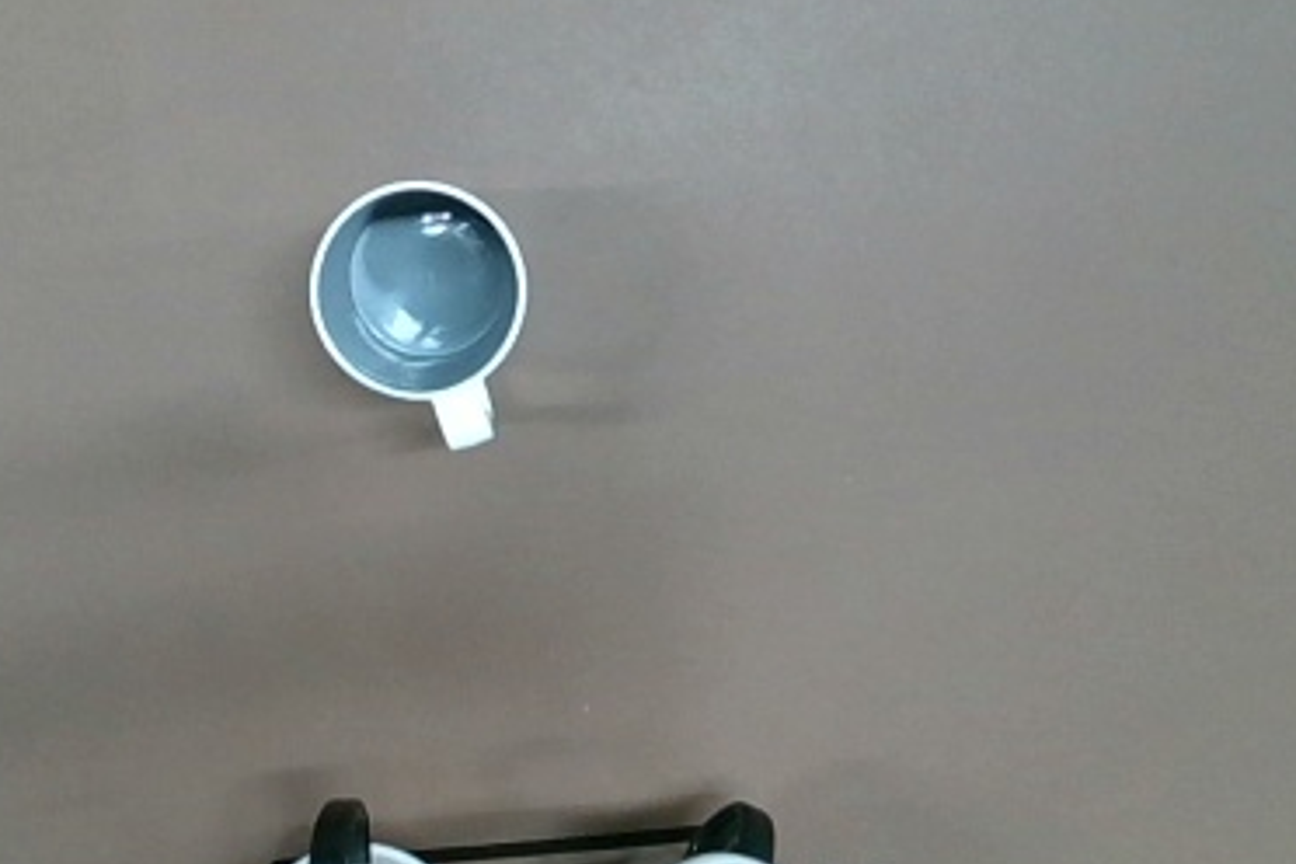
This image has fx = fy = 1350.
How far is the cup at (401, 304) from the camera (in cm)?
56.0
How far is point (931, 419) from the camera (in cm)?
61.1
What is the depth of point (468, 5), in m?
0.583
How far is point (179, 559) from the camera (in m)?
0.623
